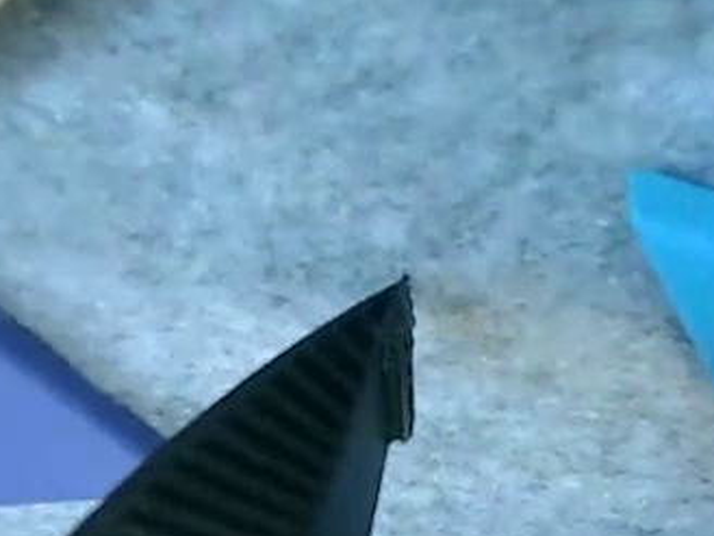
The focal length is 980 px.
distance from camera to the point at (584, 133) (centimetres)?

~9.1 centimetres.

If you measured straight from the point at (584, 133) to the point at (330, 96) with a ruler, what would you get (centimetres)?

~2.5 centimetres.

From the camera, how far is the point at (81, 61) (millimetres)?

~98 millimetres.

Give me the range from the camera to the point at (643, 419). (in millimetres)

~129 millimetres.

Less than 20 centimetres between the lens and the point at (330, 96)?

Yep.

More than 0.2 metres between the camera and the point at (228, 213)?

Nope.

